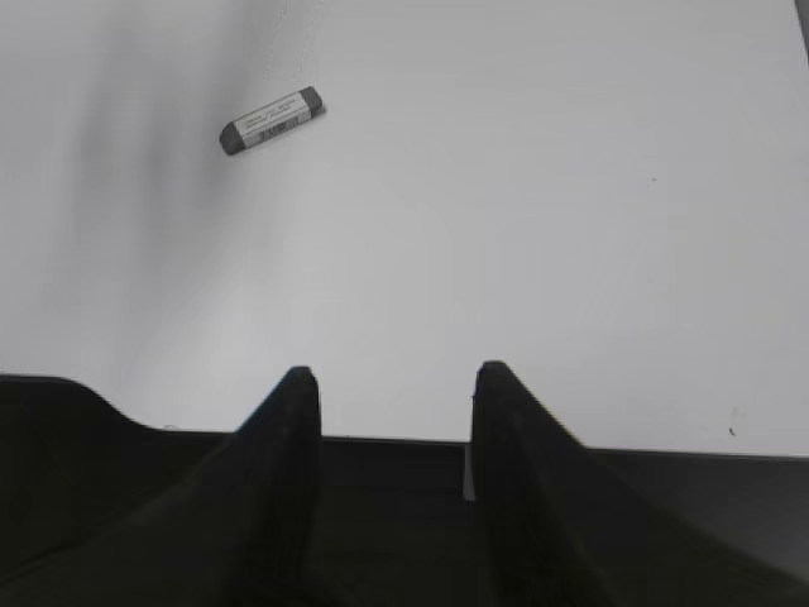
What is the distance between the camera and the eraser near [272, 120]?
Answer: around 369 millimetres
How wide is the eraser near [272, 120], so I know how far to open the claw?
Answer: around 18 millimetres
